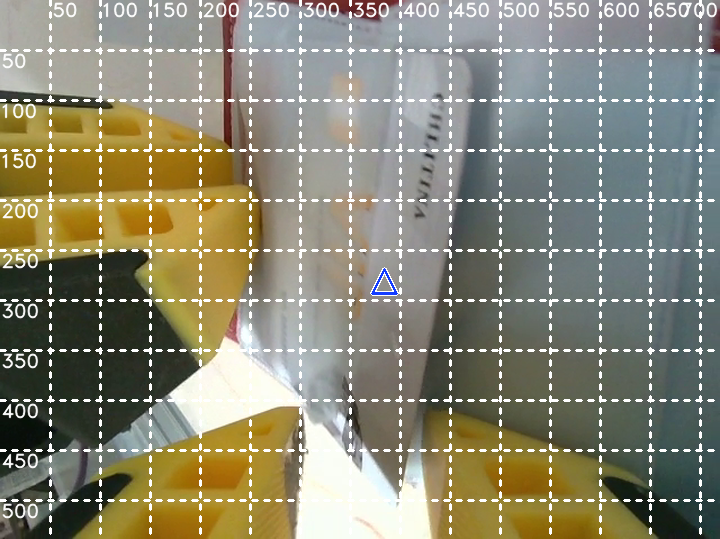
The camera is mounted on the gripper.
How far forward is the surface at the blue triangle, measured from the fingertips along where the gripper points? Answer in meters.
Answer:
approximately 0.007 metres
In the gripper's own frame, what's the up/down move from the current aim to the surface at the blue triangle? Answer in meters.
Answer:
0.032 metres up
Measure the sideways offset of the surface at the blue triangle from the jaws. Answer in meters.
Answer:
0.004 metres to the right
